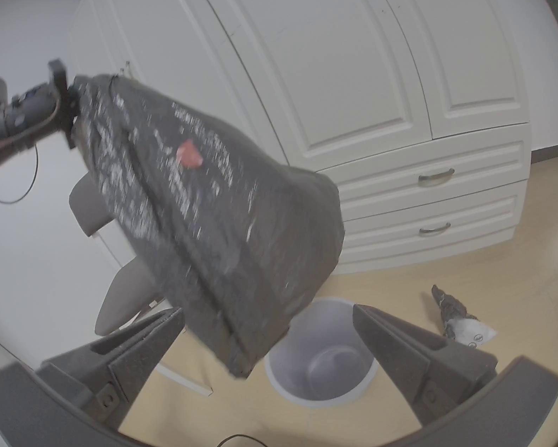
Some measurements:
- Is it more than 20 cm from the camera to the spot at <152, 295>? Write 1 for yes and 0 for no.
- 1
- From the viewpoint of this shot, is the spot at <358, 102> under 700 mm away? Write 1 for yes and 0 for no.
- 1
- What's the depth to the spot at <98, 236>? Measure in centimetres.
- 49.2 cm
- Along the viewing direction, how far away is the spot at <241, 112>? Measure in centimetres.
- 45.5 cm
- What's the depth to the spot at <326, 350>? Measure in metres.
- 0.473 m
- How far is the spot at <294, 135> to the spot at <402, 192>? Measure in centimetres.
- 34.5 cm
